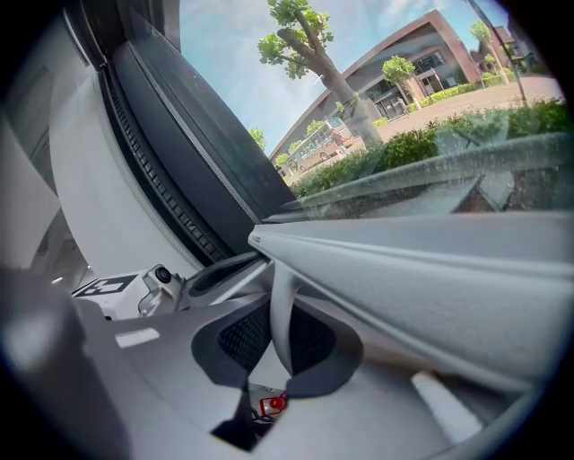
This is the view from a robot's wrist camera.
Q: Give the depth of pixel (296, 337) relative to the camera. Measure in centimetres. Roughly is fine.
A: Close to 8 centimetres.
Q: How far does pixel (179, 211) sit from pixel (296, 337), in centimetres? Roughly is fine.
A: Around 20 centimetres, point to point.
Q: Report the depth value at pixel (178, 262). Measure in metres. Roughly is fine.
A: Roughly 0.21 metres.
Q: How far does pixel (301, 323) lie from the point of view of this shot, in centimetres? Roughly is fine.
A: I'd estimate 8 centimetres.
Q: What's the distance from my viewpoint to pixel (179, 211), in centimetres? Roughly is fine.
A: It's about 16 centimetres away.
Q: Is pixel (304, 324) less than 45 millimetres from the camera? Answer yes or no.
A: No
